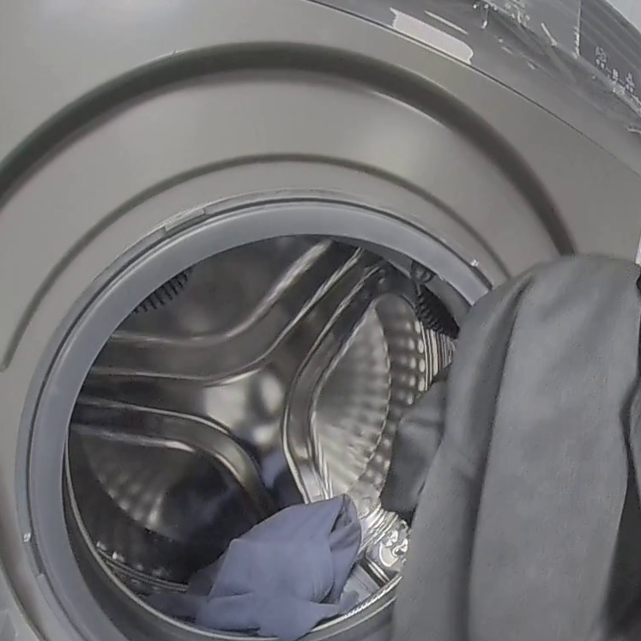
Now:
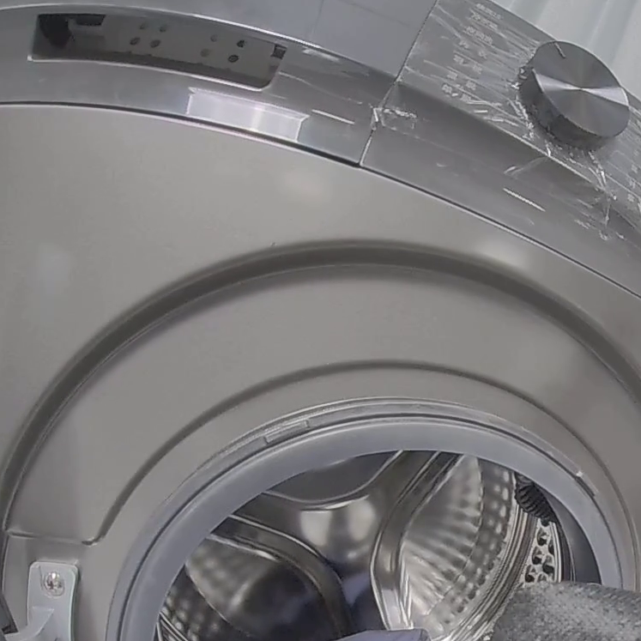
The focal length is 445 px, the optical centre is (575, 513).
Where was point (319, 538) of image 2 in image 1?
[229, 419]
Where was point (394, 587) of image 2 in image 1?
[311, 467]
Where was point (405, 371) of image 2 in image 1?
[295, 164]
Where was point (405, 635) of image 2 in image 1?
[328, 503]
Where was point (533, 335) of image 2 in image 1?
[418, 130]
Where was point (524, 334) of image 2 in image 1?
[410, 128]
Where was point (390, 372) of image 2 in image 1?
[280, 165]
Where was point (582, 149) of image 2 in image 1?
out of view
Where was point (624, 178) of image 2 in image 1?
out of view
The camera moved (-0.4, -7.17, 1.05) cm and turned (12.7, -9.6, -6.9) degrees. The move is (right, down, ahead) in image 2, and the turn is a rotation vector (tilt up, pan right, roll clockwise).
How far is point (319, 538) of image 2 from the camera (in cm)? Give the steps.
Same point in image 1: (229, 419)
Lens distortion: too large to triangulate
Depth ≈ 44.8 cm
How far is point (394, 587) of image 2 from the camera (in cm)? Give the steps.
Same point in image 1: (311, 467)
Lens distortion: too large to triangulate
Depth ≈ 51.2 cm
